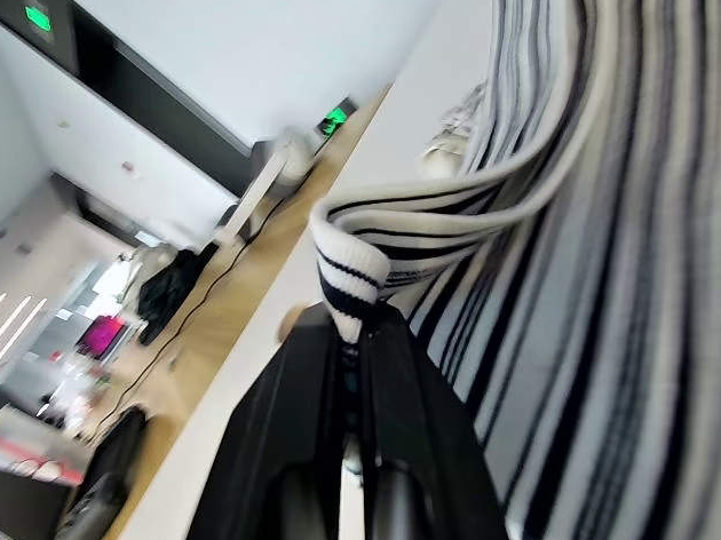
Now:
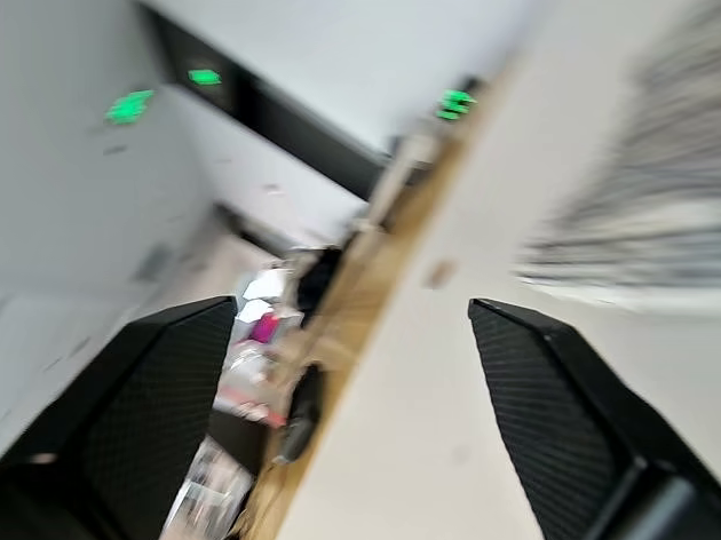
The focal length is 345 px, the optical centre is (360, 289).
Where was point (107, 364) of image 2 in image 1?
on the gripper
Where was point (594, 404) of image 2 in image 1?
on the gripper
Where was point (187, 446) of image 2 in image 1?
on the gripper
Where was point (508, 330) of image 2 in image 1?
on the gripper
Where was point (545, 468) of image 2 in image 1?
on the gripper
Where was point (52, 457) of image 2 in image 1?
on the gripper
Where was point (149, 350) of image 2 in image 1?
on the gripper
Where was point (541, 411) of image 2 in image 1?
on the gripper
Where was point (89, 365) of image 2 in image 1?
on the gripper
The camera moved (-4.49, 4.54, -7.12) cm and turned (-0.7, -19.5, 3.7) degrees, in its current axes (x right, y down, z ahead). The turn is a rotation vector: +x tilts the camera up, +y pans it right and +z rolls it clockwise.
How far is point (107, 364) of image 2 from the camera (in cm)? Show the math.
In image 1: it moves with the camera, so can't triangulate
Depth by eye ~ 6.1 cm
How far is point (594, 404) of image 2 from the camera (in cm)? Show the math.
In image 1: it moves with the camera, so can't triangulate
Depth by eye ~ 5.3 cm
